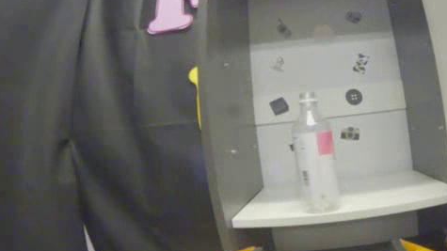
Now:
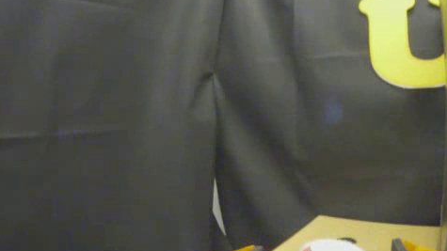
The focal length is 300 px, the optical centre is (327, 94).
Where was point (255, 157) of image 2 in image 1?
[115, 216]
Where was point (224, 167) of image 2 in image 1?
[91, 222]
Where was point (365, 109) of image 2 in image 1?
[196, 173]
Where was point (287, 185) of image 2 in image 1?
[147, 237]
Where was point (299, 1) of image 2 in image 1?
[139, 70]
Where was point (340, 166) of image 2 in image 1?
[184, 223]
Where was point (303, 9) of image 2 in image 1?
[140, 78]
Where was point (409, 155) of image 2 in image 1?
hidden
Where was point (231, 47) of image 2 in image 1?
[84, 113]
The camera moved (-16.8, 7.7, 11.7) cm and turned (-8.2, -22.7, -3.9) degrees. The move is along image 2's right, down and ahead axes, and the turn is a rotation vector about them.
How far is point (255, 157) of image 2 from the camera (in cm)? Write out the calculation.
In image 1: (115, 216)
Lens distortion: too large to triangulate
Estimated depth ~ 97.5 cm
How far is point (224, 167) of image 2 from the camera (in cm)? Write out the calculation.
In image 1: (91, 222)
Lens distortion: too large to triangulate
Estimated depth ~ 100.9 cm
